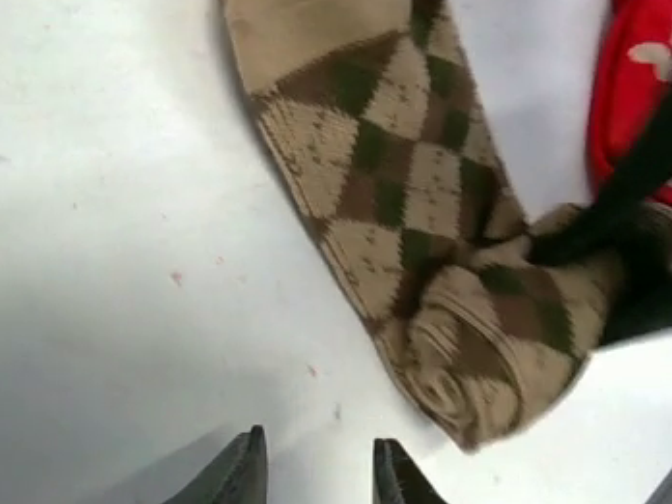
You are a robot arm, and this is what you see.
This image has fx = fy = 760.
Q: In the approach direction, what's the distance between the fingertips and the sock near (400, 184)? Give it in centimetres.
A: 8.1cm
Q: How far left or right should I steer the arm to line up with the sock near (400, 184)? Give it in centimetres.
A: 1.8cm right
